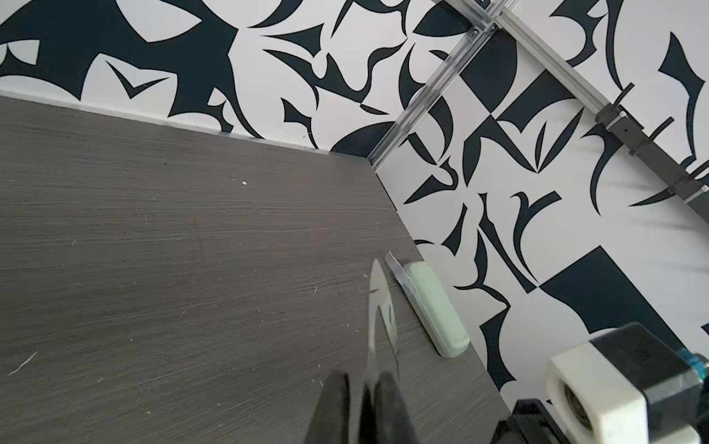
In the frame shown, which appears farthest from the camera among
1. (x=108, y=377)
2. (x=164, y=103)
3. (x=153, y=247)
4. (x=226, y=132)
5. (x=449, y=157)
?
(x=449, y=157)

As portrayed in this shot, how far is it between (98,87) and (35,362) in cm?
38.0

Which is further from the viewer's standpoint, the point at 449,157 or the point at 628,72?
the point at 449,157

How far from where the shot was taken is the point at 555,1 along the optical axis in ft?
2.293

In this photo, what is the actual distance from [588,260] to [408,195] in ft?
1.401

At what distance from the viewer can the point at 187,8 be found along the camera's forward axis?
512mm

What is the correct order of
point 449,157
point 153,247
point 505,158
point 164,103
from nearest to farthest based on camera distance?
1. point 153,247
2. point 164,103
3. point 505,158
4. point 449,157

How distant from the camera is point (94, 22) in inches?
18.68

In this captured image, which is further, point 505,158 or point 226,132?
point 505,158

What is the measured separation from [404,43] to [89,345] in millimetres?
705

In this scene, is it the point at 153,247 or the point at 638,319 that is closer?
the point at 153,247

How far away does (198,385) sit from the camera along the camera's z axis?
414 mm

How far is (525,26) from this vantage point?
72.0 centimetres

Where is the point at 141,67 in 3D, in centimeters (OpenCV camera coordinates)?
(-32.7, -22.4, 54.7)

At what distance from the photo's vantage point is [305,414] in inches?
18.43

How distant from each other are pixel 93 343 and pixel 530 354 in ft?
2.379

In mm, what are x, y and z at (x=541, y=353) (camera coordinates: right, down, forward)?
(365, 234, 732)

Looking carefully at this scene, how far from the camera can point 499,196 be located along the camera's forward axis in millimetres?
787

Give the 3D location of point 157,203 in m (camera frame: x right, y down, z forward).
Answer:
(-0.274, -0.027, 0.511)

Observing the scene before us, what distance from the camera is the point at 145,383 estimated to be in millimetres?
387

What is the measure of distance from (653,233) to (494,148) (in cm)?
31.4

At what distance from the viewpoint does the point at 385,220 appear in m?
0.846

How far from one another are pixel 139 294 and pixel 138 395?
103mm
